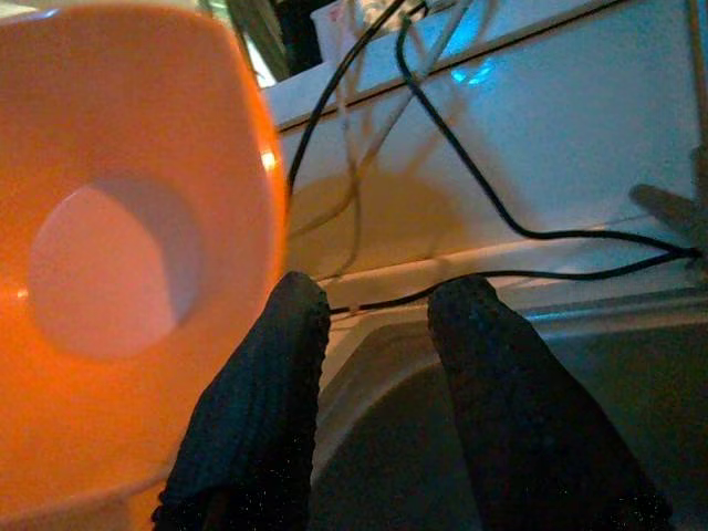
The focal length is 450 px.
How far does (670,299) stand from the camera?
0.286m

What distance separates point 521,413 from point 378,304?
374 mm

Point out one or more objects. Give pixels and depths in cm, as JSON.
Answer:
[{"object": "raised orange bowl", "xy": [123, 253], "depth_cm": 20.4}]

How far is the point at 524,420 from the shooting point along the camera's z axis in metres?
0.062

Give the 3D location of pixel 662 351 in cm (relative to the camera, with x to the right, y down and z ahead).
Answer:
(20.0, 5.8, 28.0)

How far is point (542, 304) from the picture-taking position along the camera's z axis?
33.7 centimetres

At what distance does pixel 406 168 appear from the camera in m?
0.400

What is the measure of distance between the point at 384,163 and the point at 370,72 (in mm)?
82

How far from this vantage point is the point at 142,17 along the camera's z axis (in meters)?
0.151

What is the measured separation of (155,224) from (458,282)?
0.499 ft

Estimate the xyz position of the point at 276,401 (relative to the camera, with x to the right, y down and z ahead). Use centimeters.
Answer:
(-1.1, 2.0, 6.4)

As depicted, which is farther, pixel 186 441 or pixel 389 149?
pixel 389 149

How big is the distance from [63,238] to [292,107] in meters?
0.246

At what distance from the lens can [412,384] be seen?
31.1 cm

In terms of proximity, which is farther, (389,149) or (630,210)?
(389,149)

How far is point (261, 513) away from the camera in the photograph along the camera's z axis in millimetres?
58

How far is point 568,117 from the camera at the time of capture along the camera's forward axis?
337mm

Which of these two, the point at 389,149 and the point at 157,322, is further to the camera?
the point at 389,149
